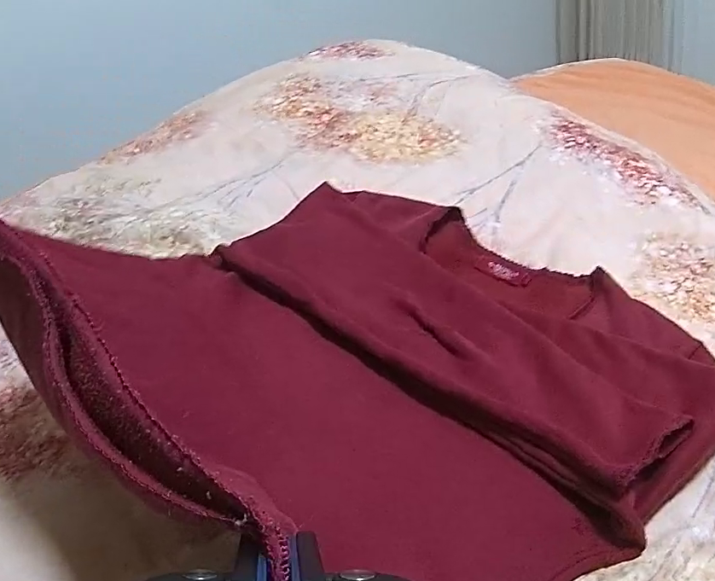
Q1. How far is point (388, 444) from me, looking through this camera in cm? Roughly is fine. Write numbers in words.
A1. forty-two centimetres

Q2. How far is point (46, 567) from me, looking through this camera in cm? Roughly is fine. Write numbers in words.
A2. thirty-four centimetres

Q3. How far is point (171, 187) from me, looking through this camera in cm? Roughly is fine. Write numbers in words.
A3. seventy-two centimetres

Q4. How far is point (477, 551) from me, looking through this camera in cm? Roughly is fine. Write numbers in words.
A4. thirty-four centimetres

